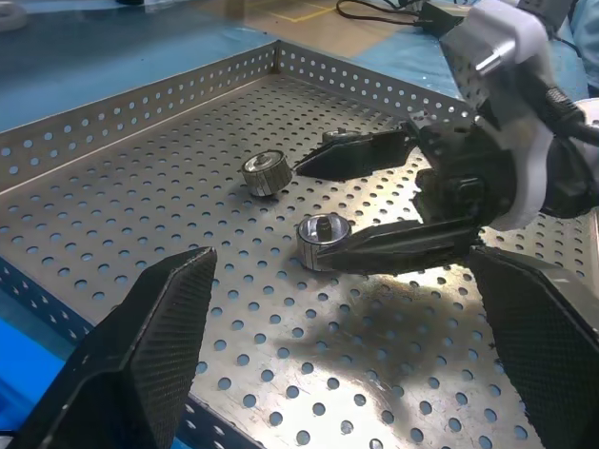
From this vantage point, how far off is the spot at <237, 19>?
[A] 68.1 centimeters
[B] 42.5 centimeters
A
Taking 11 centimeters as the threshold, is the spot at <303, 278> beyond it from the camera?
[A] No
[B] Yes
B
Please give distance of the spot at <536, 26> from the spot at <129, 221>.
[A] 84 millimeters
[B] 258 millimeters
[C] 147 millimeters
B
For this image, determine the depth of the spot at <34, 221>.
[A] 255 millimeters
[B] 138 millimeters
A
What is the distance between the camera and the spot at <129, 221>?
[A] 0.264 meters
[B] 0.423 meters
A
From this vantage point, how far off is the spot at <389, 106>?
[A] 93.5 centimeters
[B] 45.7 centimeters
B
